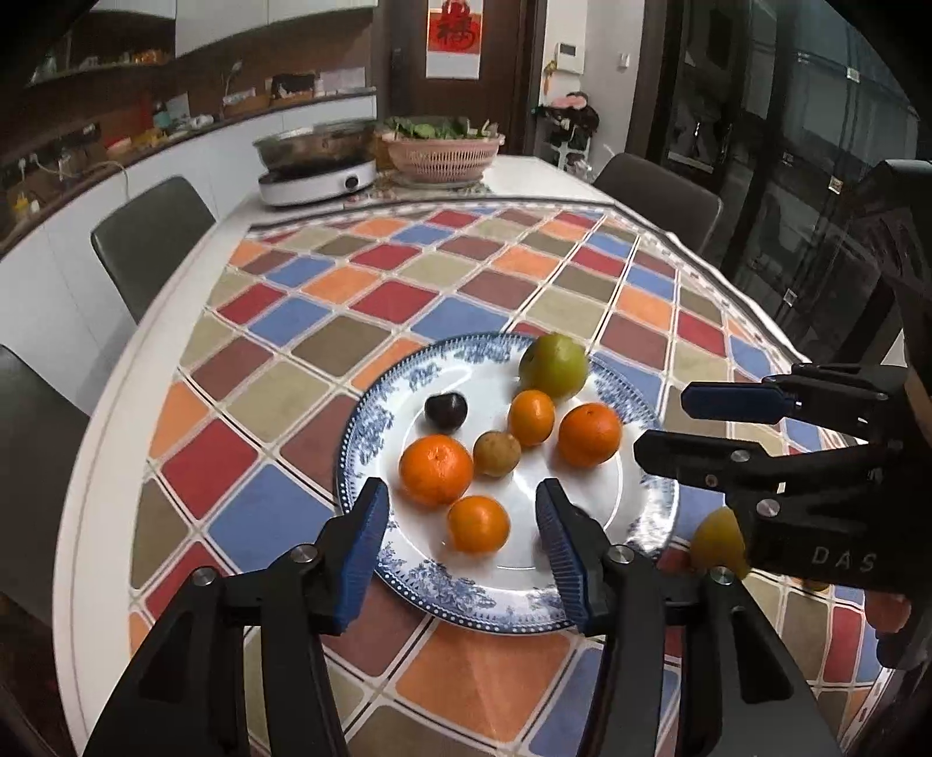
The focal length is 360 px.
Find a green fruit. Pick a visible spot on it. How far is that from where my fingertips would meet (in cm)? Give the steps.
Where the fingertips would meet: pixel (461, 489), depth ≈ 13.1 cm
Green fruit: pixel (554, 365), depth ≈ 22.6 cm
Ahead = object depth - fingertip depth = 22.6 - 13.1 = 9.5 cm
Right of the fingertips ≈ 5.9 cm
Down from the fingertips ≈ -5.4 cm
Total distance = √(ahead² + right² + down²) = √(9.5² + 5.9² + (-5.4)²) = 12.4 cm
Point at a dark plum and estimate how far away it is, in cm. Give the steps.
Pixel: (445, 411)
Edge pixels: (425, 417), (468, 410)
Apparent span = √((468 - 425)² + (417 - 410)²) = 44 px
Physical span ≈ 2.7 cm
Depth = focal length · physical span / apparent span = 360 · 2.7 / 44 = 22.1 cm
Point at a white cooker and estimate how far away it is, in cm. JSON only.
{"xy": [318, 169], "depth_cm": 52.9}
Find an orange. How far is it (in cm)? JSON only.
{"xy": [478, 523], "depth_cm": 16.0}
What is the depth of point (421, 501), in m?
0.185
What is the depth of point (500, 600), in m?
0.157
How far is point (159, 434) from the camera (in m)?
0.219
